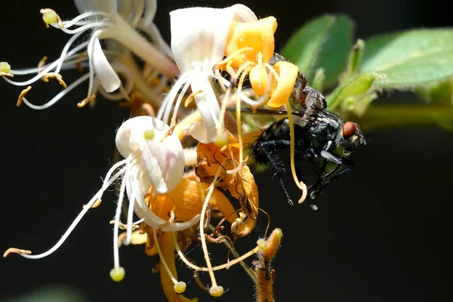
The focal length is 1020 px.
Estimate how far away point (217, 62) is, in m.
0.10
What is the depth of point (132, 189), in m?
0.10
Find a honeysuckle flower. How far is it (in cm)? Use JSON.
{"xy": [137, 181], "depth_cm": 9.6}
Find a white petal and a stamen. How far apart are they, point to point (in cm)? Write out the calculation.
White petal: pixel (203, 32), depth: about 9.5 cm
Stamen: pixel (214, 286), depth: about 9.3 cm
Offset across the image: about 2.3 cm
Depth offset = 9.5 - 9.3 = 0.2 cm
Distance = sqrt(offset across the image^2 + depth offset^2) = sqrt(2.3^2 + 0.2^2) = 2.3 cm
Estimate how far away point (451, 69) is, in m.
0.11
